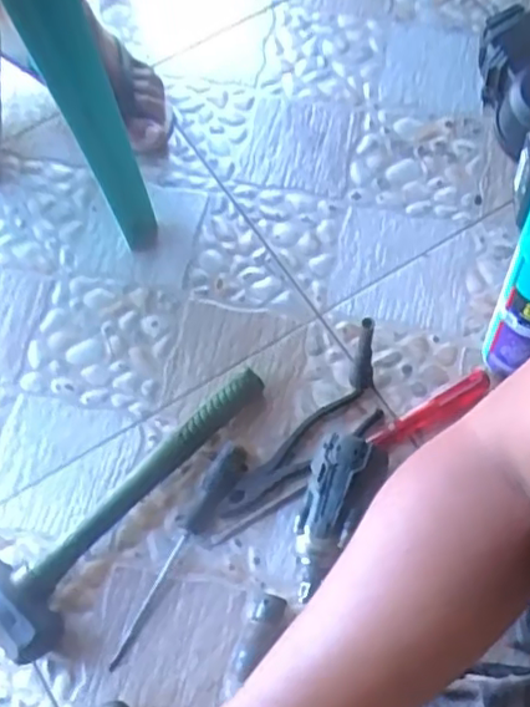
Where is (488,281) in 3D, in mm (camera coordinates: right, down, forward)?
(236, -73, 770)

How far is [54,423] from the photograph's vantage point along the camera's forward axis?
29.74 inches

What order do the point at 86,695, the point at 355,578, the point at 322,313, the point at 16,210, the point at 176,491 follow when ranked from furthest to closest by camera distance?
the point at 16,210, the point at 322,313, the point at 176,491, the point at 86,695, the point at 355,578

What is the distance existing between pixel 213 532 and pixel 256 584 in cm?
6.4

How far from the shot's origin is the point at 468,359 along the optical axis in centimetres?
73.5

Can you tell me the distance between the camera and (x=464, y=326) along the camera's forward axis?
75.0 cm

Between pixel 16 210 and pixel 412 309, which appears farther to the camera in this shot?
pixel 16 210

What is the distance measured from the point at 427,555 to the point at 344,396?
40.2 centimetres

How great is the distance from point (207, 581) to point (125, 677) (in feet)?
0.354

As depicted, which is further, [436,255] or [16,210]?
[16,210]

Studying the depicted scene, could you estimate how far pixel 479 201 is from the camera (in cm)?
81.8

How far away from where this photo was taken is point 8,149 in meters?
0.918

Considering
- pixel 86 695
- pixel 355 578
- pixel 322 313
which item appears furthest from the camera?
pixel 322 313

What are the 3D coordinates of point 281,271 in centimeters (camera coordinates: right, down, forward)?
(2.0, -8.4, 81.1)

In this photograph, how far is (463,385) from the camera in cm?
69.9

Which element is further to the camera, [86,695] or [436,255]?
[436,255]

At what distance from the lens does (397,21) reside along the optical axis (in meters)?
0.976

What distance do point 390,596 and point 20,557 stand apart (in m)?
0.464

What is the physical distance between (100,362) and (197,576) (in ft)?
0.826

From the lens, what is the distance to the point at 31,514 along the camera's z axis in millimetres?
715

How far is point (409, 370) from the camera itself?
2.409ft

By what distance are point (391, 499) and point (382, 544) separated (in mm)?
23

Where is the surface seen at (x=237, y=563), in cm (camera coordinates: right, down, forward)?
(-2.6, 19.7, 67.5)
